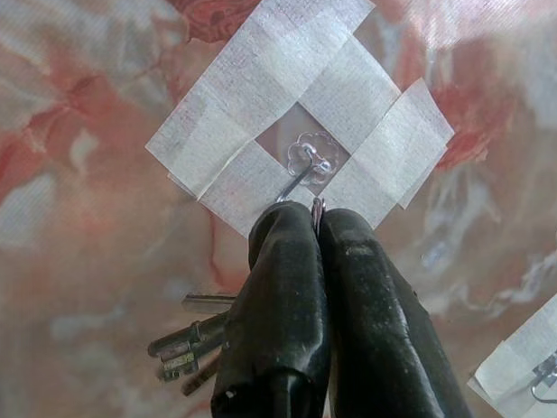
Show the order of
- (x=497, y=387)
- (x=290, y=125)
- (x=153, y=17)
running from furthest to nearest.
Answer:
(x=497, y=387) → (x=290, y=125) → (x=153, y=17)

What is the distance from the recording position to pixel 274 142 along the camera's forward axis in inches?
5.81

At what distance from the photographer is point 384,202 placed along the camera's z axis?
168 millimetres

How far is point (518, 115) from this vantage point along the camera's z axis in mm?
171

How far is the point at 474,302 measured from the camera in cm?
20.5

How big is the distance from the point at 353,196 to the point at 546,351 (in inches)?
6.92

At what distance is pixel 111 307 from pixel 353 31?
14.9 cm

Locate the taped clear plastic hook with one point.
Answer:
[303, 164]

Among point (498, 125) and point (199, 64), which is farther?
point (498, 125)

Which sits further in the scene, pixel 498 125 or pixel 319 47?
pixel 498 125

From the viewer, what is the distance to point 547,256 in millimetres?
208

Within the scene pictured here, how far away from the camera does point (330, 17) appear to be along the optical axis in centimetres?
13.7

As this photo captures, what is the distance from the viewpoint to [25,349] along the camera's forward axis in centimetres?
15.3

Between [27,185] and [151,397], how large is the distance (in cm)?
11.2

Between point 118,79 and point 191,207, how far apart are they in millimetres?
53

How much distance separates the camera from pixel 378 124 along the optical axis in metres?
0.16

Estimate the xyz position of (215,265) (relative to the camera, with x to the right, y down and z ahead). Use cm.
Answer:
(-2.8, 2.5, 15.9)

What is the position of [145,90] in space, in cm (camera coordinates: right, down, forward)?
(-4.8, -4.3, 13.1)
